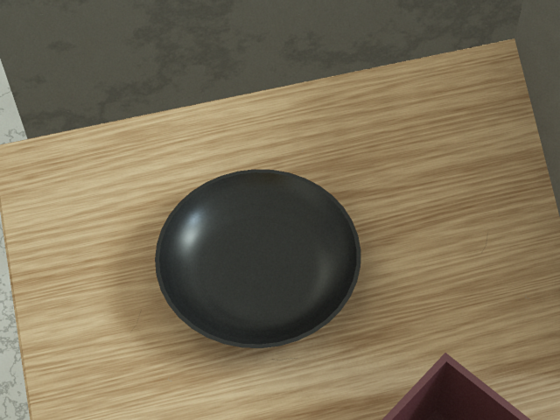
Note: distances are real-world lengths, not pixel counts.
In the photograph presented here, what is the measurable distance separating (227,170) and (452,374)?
0.843ft

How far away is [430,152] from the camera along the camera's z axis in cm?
92.2

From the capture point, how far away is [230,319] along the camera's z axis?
0.845m

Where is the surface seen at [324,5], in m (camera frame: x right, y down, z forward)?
(0.049, -0.225, 1.345)

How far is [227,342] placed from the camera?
2.670 feet

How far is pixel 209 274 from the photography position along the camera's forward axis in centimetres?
86.6

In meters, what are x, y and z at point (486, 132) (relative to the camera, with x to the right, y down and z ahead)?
(0.158, -0.059, 0.931)

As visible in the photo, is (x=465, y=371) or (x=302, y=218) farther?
(x=302, y=218)

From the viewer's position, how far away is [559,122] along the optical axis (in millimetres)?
867

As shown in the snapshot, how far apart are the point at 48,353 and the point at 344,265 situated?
21.3cm

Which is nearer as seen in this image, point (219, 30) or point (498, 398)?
point (498, 398)

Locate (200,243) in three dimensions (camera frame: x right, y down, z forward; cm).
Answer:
(-5.7, 2.4, 87.7)

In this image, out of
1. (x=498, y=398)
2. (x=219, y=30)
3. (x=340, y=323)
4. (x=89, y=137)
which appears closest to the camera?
(x=498, y=398)

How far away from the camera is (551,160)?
35.37 inches

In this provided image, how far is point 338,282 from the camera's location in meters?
0.850

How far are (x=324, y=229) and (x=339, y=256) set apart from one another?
26 millimetres

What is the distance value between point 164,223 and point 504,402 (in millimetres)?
275

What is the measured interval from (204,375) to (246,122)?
0.698ft

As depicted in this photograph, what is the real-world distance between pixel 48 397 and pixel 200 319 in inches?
4.51

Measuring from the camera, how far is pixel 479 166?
91.5cm

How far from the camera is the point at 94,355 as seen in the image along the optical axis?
83.9cm

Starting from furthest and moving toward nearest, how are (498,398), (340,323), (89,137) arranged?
1. (89,137)
2. (340,323)
3. (498,398)
